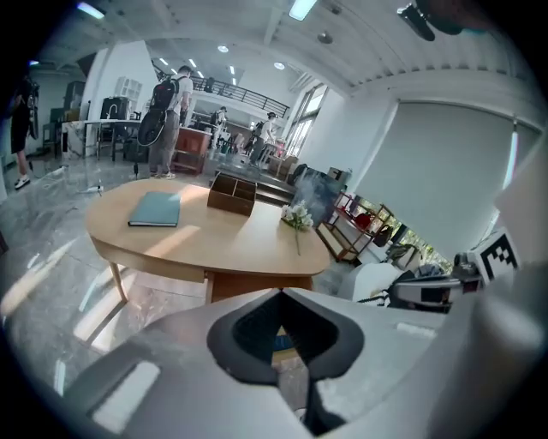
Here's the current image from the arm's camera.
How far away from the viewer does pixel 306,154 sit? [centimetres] Somewhere near 314.5cm.
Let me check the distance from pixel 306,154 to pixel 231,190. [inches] roughly 126.5in
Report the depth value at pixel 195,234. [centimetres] Approximately 34.4cm.
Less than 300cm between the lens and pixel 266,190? yes
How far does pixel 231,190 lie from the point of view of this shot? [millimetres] It's roughly 569mm from the lens.
